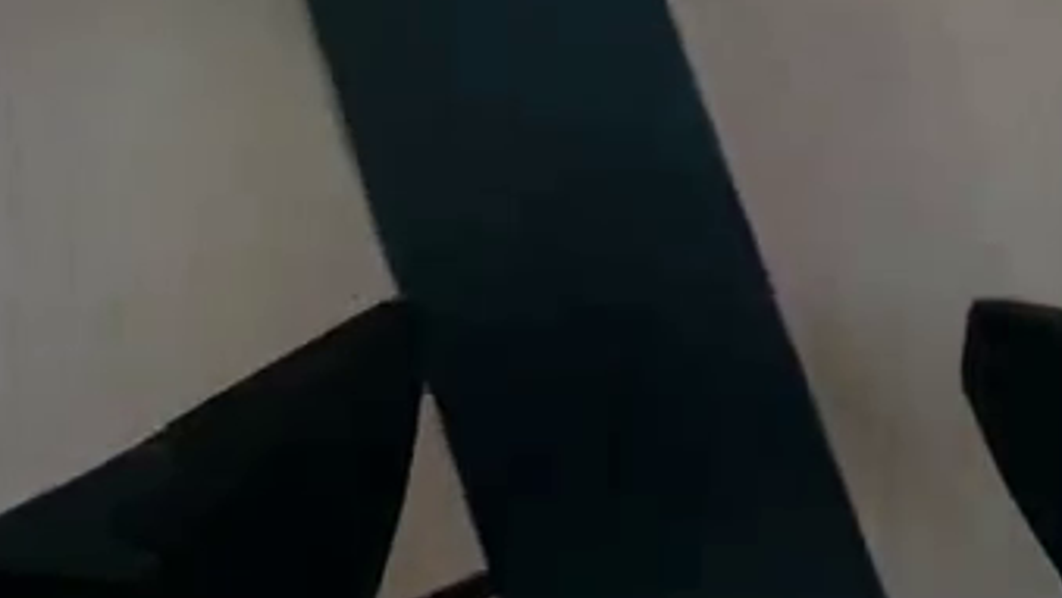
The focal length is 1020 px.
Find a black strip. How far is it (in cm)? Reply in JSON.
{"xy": [687, 583], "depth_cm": 18.4}
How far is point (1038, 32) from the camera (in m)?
0.197
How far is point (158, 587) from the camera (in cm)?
5.4
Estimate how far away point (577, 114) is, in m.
0.194
